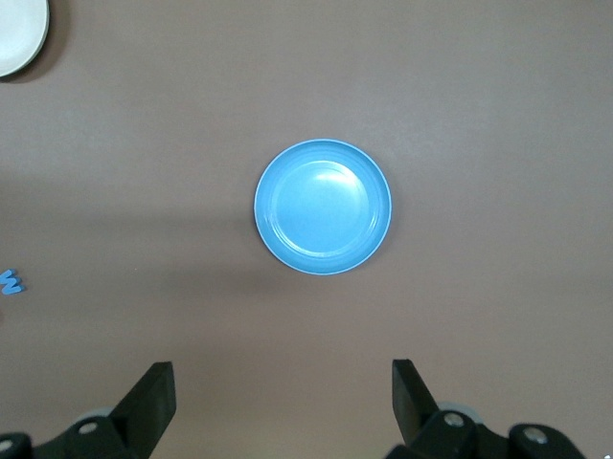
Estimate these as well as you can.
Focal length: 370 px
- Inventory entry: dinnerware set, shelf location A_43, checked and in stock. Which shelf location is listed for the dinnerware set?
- A_43
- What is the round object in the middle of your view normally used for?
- It is normally used for serving or holding food.
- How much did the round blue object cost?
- Can't tell from the photo.
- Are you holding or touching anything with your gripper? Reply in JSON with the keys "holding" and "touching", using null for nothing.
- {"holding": null, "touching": null}
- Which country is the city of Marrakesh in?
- Marrakesh is in Morocco.
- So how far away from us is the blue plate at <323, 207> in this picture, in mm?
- roughly 552 millimetres
